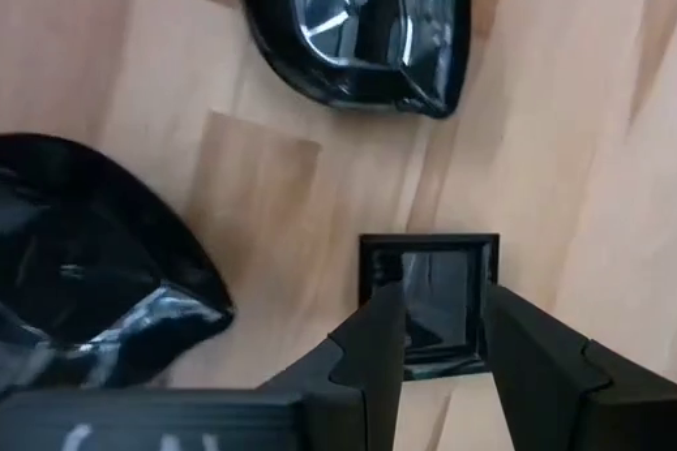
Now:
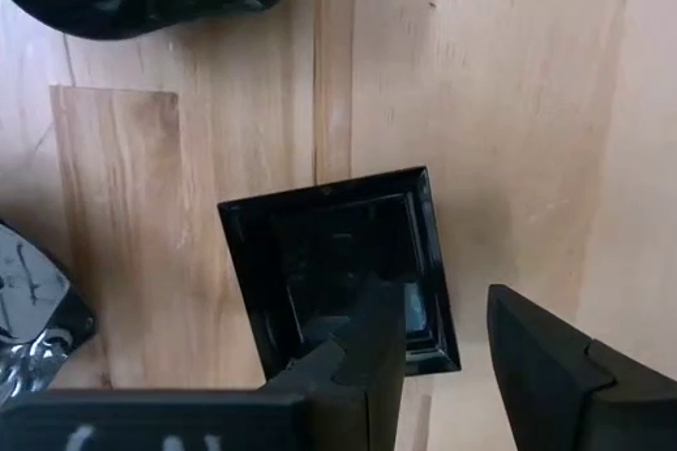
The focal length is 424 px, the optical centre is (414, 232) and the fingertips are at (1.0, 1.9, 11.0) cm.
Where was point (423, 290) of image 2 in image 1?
[471, 313]
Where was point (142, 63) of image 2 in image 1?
[299, 116]
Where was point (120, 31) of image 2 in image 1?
[332, 100]
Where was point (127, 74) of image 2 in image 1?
[283, 120]
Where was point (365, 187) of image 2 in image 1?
[458, 240]
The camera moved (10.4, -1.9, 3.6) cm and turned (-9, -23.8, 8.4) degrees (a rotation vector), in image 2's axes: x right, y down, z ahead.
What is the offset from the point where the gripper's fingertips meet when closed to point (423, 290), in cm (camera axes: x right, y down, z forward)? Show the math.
In image 1: (471, 313)
Lens distortion: small
Corrected for the turn = (471, 313) rotated by (9, 23.8, -8.4) degrees = (679, 227)
Parallax in x = 679 - 423 = 256 px
Pixels from centre = 679 - 414 = 265 px
Depth = (focal length * move right - pixels from centre * move ahead) / parallax = (424 * 10.4 - 265 * 3.6) / 256 = (4409.6 - 954) / 256 = 3455.6 / 256 = 13.5 cm
Right of the camera = (x - centre x) * depth / focal length = (423 - 414) * 13.5 / 424 = 0.3 cm
Down from the camera = (y - centre y) * depth / focal length = (290 - 232) * 13.5 / 424 = 1.8 cm
Offset = (right, down, depth) - fingertips = (0.3, 1.8, 13.5) - (1.0, 1.9, 11.0) = (-0.7, -0.1, 2.5) cm
Would closing now pinch that exact spot? no
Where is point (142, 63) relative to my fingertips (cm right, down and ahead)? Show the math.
In image 1: (299, 116)
Lens distortion: small
Corrected for the turn = (299, 116) rotated by (9, 23.8, -8.4) degrees = (456, 51)
Parallax in x = 456 - 142 = 314 px
Pixels from centre = 456 - 414 = 42 px
Depth = (focal length * move right - pixels from centre * move ahead) / parallax = (424 * 10.4 - 42 * 3.6) / 314 = (4409.6 - 151.2) / 314 = 4258.4 / 314 = 13.6 cm
Right of the camera = (x - centre x) * depth / focal length = (142 - 414) * 13.6 / 424 = -8.7 cm
Down from the camera = (y - centre y) * depth / focal length = (63 - 232) * 13.6 / 424 = -5.4 cm
Offset = (right, down, depth) - fingertips = (-8.7, -5.4, 13.6) - (1.0, 1.9, 11.0) = (-9.7, -7.3, 2.6) cm
Would closing now pinch that exact spot? no
